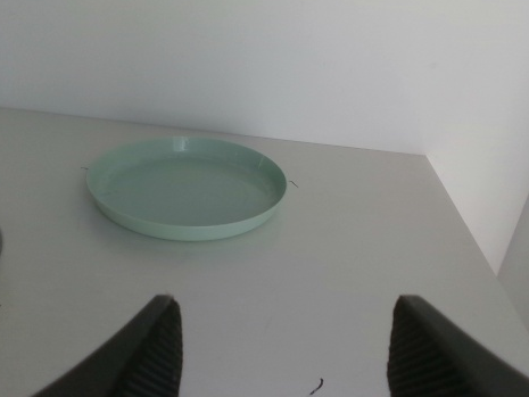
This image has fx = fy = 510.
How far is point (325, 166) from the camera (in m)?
0.587
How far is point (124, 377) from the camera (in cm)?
7.9
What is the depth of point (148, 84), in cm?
62.2
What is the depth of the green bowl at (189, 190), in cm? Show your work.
Real size ≈ 17.9 cm
Edges: (86, 181), (284, 196)
Size in the image = √((284 - 86)² + (196 - 181)²) = 199 px
Distance from the camera = focal length · real size / size in the image = 510 · 17.9 / 199 = 45.9 cm
